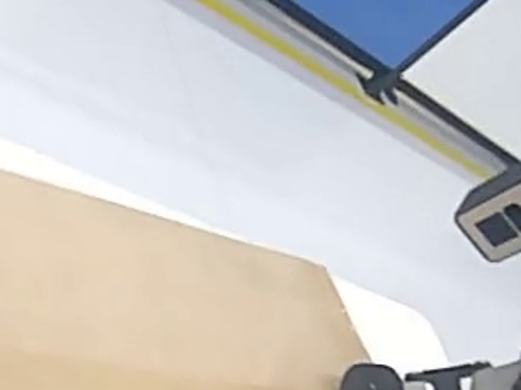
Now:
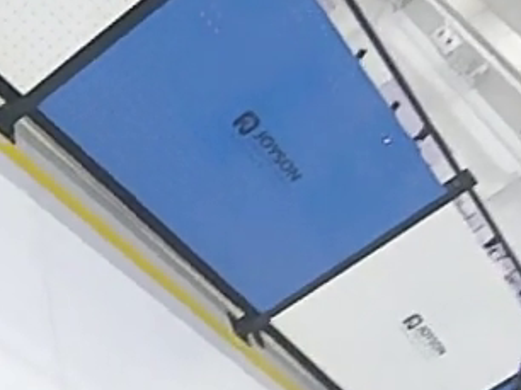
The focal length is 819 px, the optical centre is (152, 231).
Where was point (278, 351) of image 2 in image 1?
[413, 106]
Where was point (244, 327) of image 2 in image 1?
[375, 87]
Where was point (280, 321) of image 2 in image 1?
[411, 74]
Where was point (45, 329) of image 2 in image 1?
[184, 117]
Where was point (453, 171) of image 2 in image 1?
out of view
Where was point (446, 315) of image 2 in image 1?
out of view
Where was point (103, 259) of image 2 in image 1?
[226, 39]
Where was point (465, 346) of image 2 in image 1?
out of view
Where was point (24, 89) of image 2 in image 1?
out of view
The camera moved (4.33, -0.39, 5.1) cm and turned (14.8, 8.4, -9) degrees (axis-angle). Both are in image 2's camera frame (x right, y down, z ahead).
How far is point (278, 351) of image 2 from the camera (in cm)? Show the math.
Match in image 1: (413, 106)
Lens distortion: small
Without the rotation = (413, 106) rotated by (-14.8, -8.4, 9) degrees = (285, 351)
Parallax in x = 285 - 278 = 7 px, too small to triangulate
Depth ≈ 357.8 cm
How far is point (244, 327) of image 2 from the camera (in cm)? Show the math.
Match in image 1: (375, 87)
Lens distortion: small
Without the rotation = (375, 87) rotated by (-14.8, -8.4, 9) degrees = (251, 327)
Parallax in x = 251 - 244 = 7 px, too small to triangulate
Depth ≈ 340.6 cm
